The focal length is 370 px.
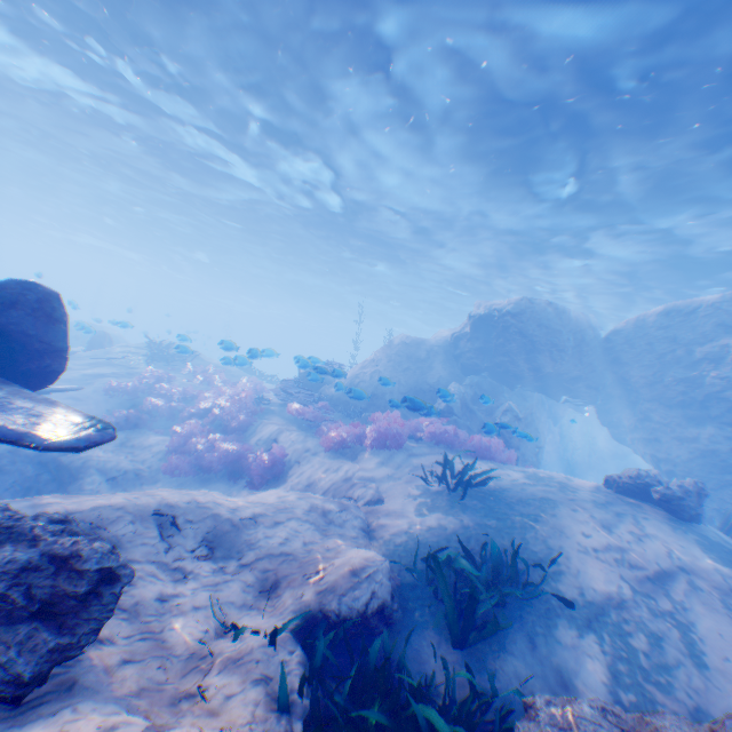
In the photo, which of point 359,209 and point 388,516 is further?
point 359,209

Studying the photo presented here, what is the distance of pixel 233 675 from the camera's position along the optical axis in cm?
328

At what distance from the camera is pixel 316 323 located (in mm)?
67750

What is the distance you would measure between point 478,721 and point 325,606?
1.91 meters

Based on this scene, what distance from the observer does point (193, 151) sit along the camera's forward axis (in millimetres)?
18391

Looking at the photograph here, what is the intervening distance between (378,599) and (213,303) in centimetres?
7992

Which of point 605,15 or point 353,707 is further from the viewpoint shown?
point 605,15

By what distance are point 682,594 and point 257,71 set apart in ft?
56.8

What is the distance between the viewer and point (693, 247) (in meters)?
16.2

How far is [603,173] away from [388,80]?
8.22 meters

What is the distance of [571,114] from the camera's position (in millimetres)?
11055

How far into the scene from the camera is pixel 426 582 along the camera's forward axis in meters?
5.63

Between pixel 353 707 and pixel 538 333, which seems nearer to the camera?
pixel 353 707

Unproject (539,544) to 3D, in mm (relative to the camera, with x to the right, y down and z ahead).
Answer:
(3087, 3188, 6520)

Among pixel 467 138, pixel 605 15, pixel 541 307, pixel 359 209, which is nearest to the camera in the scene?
pixel 605 15

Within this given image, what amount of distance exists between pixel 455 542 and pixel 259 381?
59.6 feet

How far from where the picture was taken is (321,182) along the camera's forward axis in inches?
722

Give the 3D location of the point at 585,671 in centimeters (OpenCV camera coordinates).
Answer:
(265, 370, 442)

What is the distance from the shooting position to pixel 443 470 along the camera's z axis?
8.52m

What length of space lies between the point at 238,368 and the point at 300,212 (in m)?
11.1

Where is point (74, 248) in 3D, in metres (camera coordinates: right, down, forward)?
(-41.83, -16.85, 52.59)

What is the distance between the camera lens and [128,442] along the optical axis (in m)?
13.0

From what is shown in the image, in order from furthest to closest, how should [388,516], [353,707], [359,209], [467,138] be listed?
1. [359,209]
2. [467,138]
3. [388,516]
4. [353,707]
